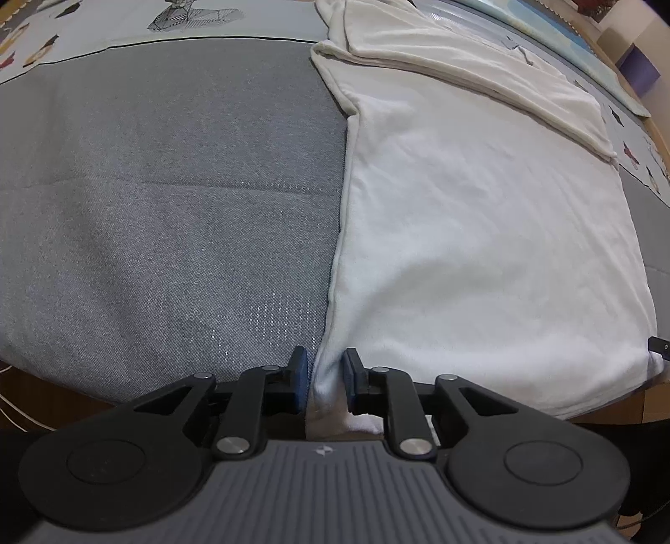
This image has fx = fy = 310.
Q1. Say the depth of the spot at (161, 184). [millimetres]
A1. 187

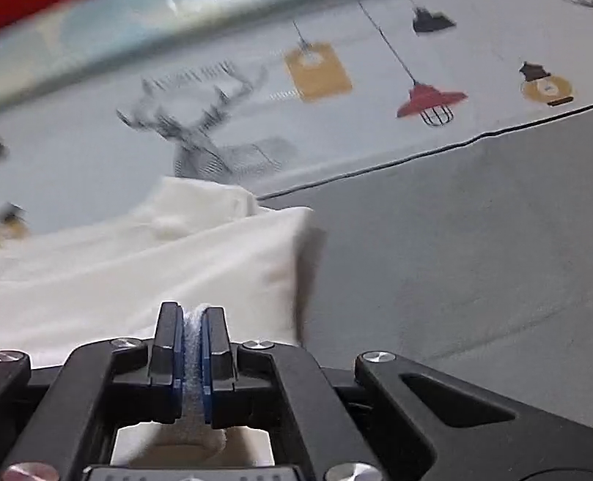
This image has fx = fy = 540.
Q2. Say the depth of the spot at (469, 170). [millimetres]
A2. 489

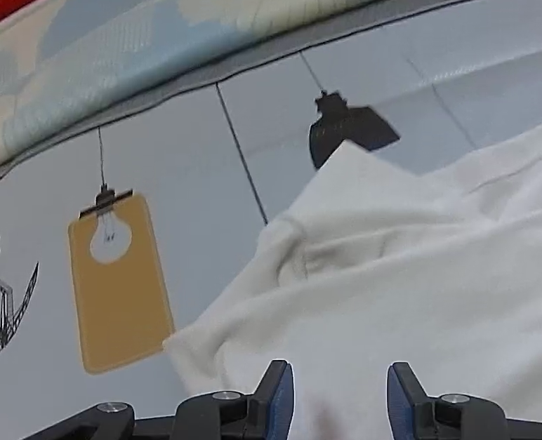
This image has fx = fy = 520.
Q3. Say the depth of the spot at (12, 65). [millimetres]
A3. 488

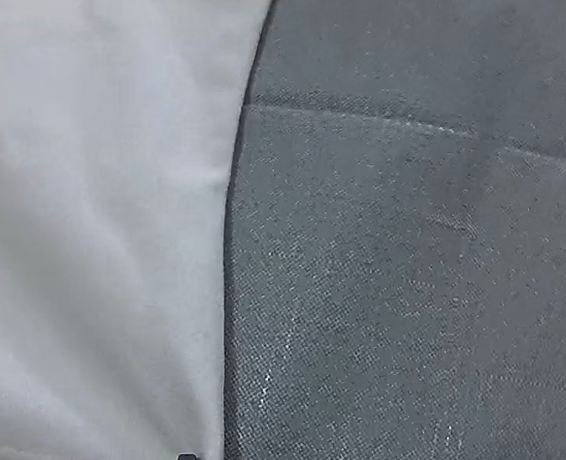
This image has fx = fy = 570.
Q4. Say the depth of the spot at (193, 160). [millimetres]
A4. 215

